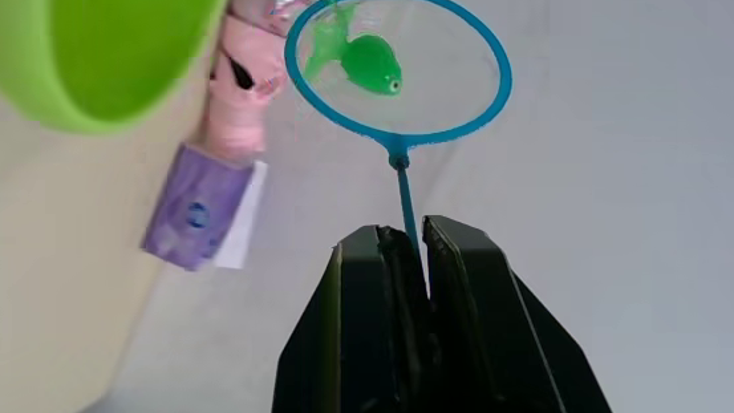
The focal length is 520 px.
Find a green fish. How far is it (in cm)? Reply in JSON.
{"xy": [368, 60], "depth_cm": 17.2}
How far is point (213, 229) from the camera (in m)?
0.567
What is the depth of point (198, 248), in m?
0.575
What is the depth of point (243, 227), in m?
0.591
